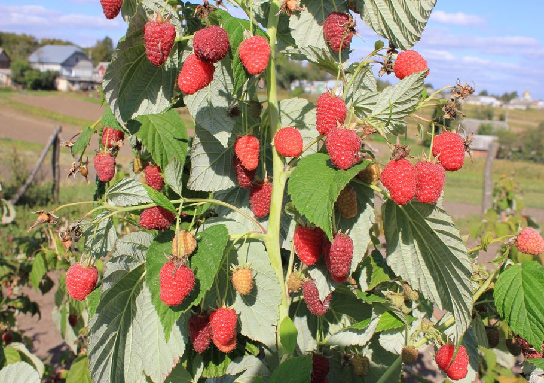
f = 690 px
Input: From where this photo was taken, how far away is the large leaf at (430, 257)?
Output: ~40.0 centimetres
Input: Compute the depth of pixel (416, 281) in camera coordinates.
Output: ~40.0 centimetres
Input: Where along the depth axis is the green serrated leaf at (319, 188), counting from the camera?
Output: ~37.9 centimetres
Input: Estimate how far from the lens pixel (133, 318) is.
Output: ~40.3 centimetres
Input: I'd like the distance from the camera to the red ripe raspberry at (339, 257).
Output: ~38.6 centimetres
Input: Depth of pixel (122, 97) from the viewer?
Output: ~40.4 centimetres
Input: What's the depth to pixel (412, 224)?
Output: ~40.1 centimetres
